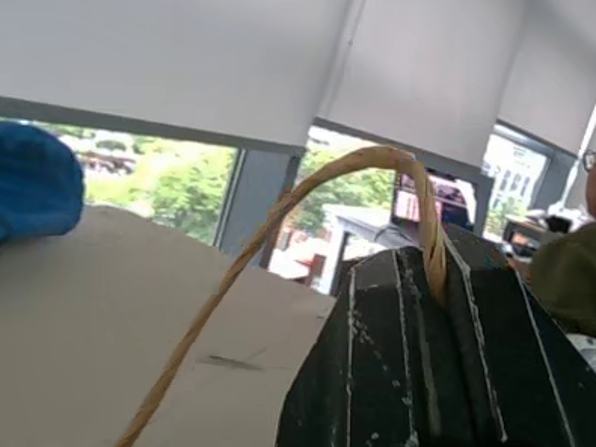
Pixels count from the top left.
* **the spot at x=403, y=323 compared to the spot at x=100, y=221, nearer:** The spot at x=403, y=323.
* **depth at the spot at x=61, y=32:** 0.94 m.
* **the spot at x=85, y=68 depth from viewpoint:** 0.99 m.
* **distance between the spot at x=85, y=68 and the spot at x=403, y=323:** 1.02 m.
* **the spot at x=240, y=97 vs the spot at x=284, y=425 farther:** The spot at x=240, y=97.
